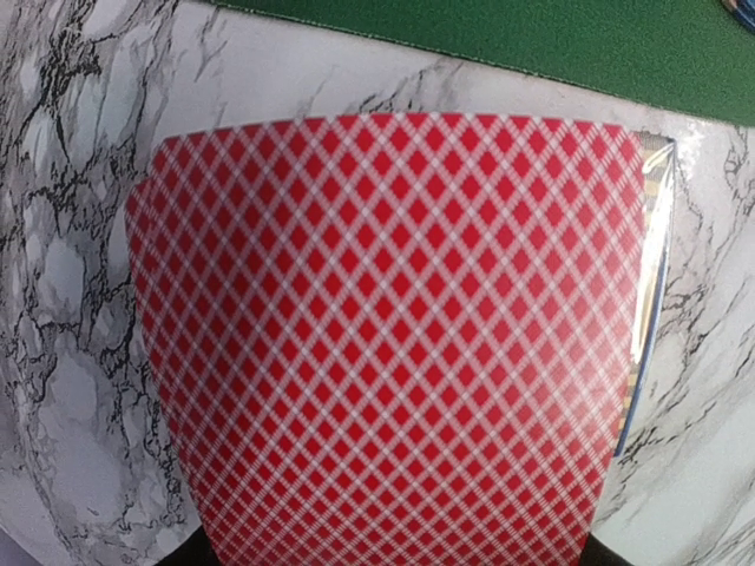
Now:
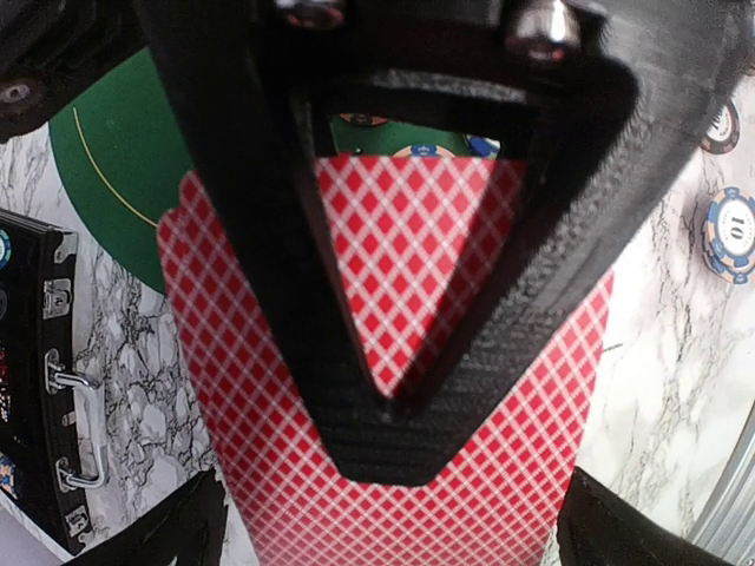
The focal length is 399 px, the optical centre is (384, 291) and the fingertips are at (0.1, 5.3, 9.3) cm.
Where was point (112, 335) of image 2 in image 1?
[21, 94]
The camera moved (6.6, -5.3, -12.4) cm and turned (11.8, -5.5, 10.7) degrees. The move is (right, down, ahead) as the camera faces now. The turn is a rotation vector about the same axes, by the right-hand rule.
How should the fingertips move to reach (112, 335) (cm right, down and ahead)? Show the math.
In image 1: (21, 94)
Lens distortion: too large to triangulate
Depth by eye ≈ 22.6 cm
Right of the camera ≈ -18.5 cm
Down from the camera ≈ 3.0 cm
Offset = (right, down, depth) − fingertips = (-18.5, 3.0, 22.6) − (0.1, 5.3, 9.3) = (-18.6, -2.3, 13.3) cm
Is that point where the fingertips would close? no
